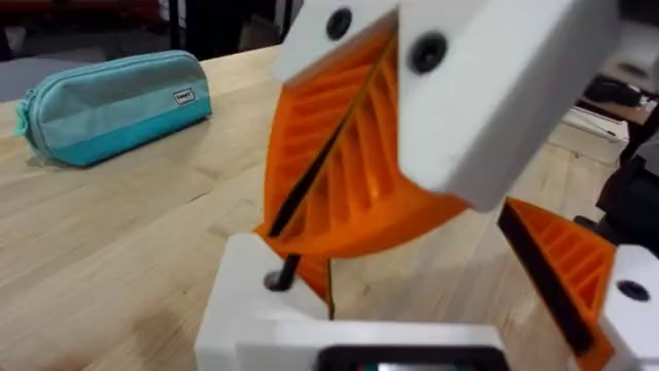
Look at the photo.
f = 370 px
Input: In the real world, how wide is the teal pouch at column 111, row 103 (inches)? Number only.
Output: 4.0
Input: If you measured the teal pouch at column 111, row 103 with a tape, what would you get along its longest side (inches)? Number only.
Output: 8.6
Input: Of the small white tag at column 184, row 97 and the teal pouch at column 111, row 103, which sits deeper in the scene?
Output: small white tag
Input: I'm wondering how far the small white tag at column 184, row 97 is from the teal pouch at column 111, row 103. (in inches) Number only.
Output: 3.7
